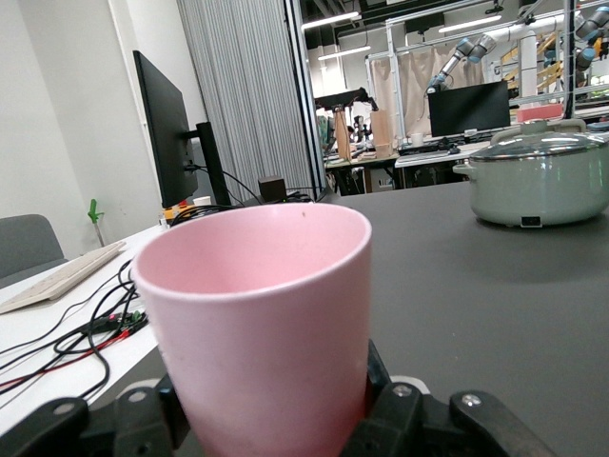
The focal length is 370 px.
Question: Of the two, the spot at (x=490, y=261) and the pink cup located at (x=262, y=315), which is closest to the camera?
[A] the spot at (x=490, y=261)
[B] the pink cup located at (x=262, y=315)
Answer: [B]

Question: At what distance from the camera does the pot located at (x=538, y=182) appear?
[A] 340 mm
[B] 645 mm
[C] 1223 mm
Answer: [B]

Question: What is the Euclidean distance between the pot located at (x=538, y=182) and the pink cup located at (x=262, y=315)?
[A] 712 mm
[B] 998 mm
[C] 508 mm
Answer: [A]

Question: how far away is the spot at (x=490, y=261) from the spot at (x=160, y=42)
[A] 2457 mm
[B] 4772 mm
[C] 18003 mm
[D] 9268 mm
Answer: [A]

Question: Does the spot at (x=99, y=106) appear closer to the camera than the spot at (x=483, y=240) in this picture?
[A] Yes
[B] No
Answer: [B]

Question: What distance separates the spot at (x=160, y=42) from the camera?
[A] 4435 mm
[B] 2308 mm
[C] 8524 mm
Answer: [B]

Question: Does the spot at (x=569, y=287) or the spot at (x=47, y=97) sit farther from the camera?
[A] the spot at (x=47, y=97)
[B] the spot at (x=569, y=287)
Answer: [A]

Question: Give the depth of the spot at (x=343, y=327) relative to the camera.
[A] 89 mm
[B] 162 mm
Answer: [A]

